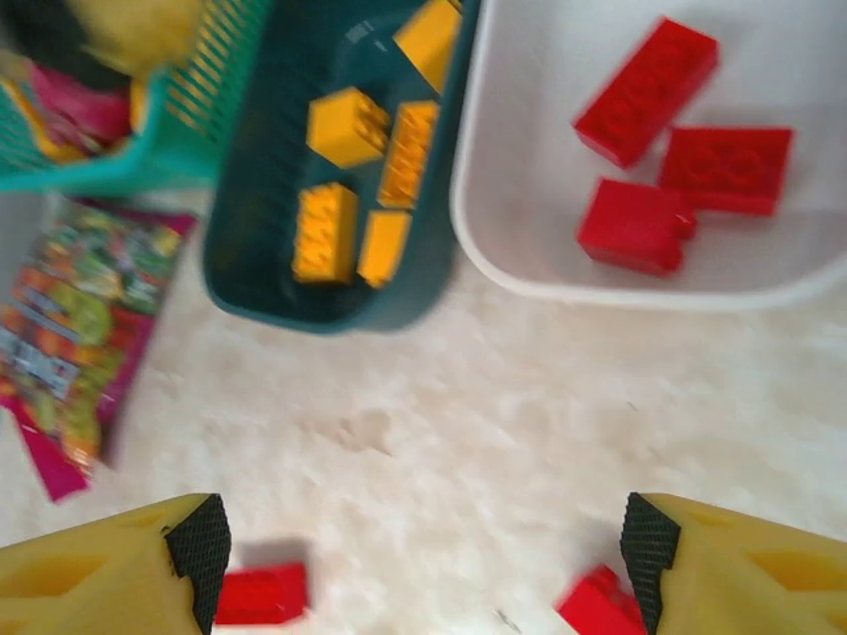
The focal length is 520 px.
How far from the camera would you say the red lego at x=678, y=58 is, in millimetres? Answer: ~238 millimetres
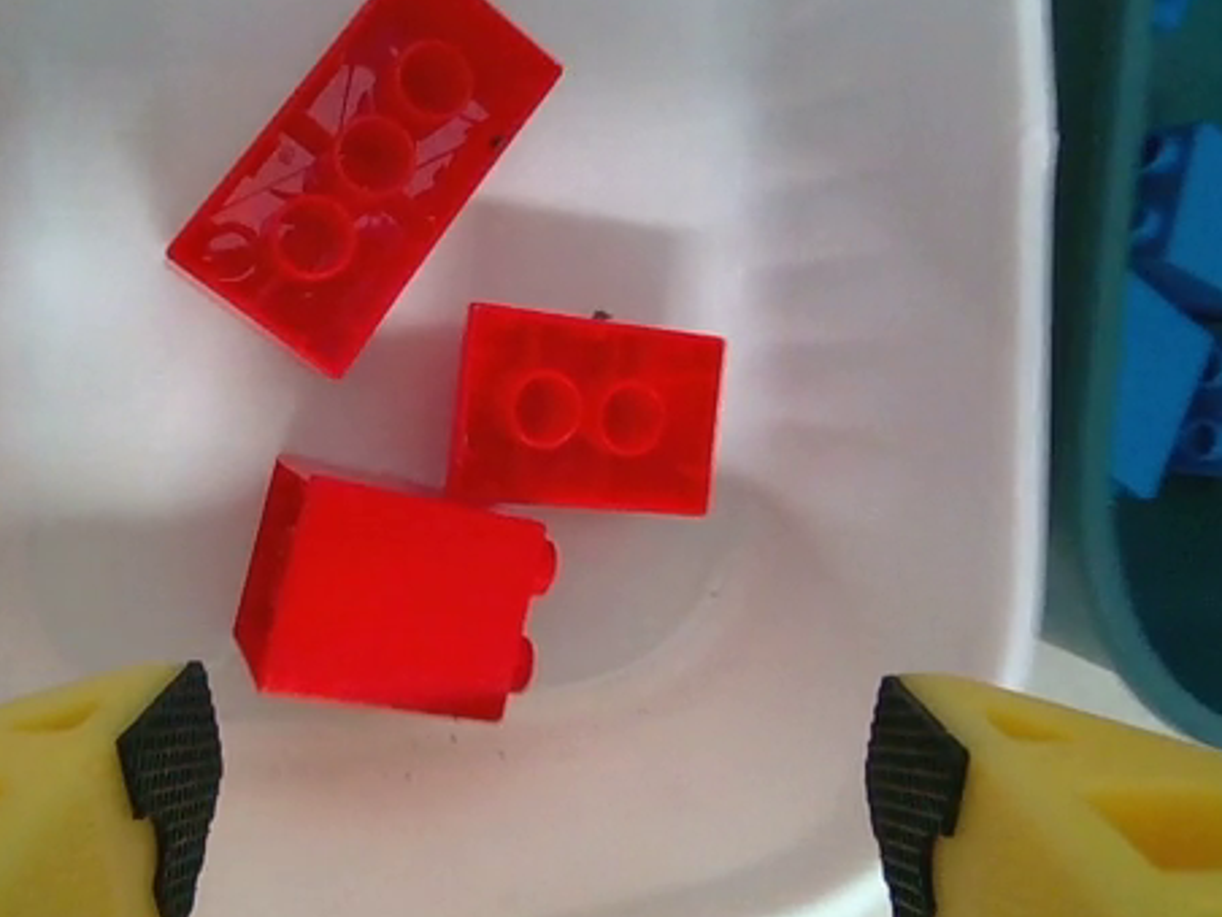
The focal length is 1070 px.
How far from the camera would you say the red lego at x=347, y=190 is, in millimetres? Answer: ~164 millimetres
